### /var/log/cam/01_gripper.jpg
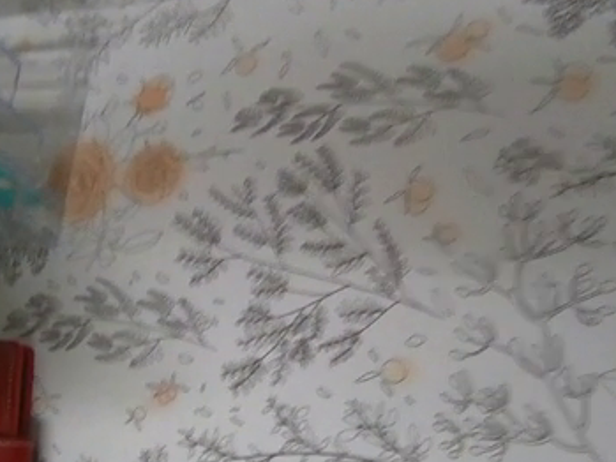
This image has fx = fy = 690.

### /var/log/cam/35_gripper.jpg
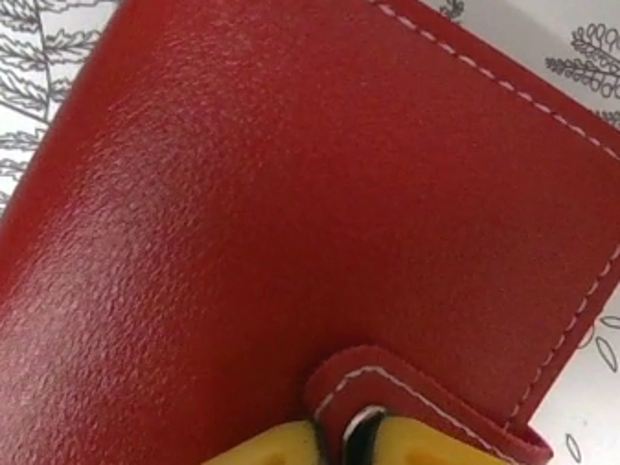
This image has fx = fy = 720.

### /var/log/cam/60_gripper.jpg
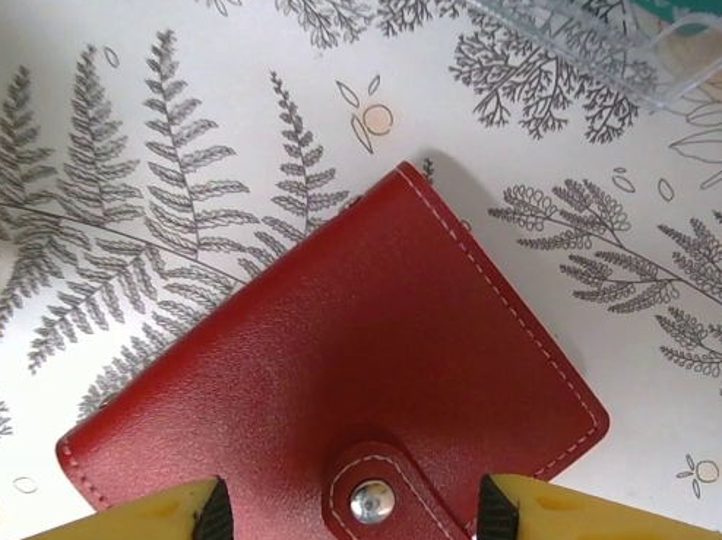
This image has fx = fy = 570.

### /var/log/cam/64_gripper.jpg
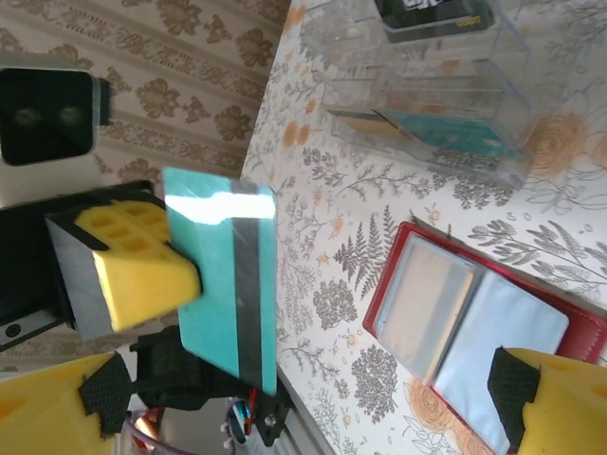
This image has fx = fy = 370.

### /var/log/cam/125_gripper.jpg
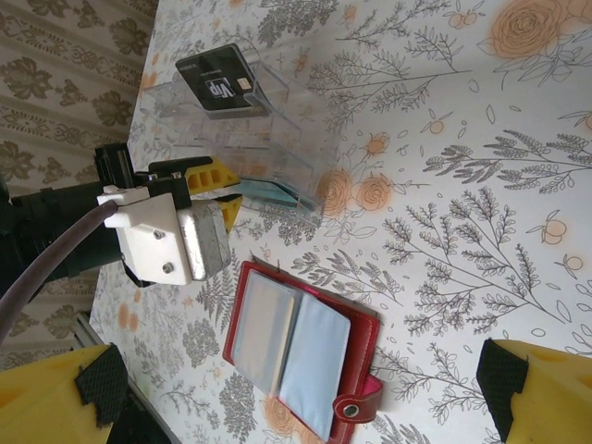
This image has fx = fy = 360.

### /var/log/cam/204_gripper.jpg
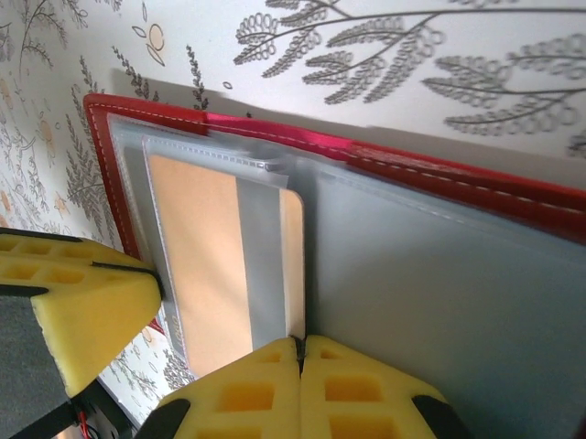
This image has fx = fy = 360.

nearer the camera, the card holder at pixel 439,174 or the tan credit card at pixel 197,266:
The card holder.
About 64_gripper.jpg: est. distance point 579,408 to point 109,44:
0.697 m.
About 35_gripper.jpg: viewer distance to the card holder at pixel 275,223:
0.091 m.
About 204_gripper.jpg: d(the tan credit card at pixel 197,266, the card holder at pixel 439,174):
0.077 m.
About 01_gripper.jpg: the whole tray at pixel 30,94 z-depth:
0.343 m.
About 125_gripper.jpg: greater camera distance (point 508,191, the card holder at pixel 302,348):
The card holder at pixel 302,348.
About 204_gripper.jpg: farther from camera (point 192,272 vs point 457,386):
Point 192,272.
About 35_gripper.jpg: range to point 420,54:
0.089 m.
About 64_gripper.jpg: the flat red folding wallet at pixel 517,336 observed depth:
0.217 m.
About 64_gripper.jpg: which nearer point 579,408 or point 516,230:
Point 579,408.
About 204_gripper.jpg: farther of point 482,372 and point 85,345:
Point 85,345.
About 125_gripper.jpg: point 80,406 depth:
0.075 m.
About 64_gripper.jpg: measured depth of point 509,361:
0.086 m.
